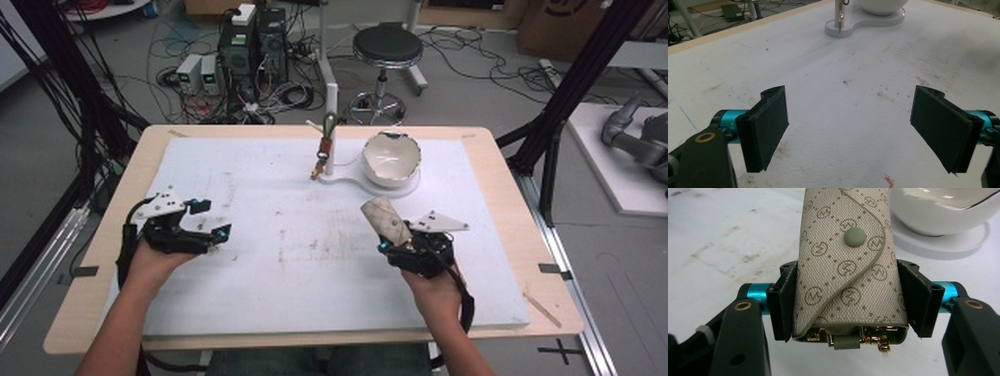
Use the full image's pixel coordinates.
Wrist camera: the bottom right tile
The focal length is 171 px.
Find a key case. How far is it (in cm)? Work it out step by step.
Position in the image: (848, 266)
Edges: (797, 263), (896, 263)
Apparent span = 896 - 797 = 99 px
Physical span: about 5.5 cm
Distance = focal length * physical span / apparent span = 171 * 5.5 / 99 = 9.5 cm
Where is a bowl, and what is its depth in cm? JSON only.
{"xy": [942, 207], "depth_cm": 17.6}
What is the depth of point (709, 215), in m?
0.278
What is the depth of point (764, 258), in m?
0.220
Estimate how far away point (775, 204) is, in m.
0.299
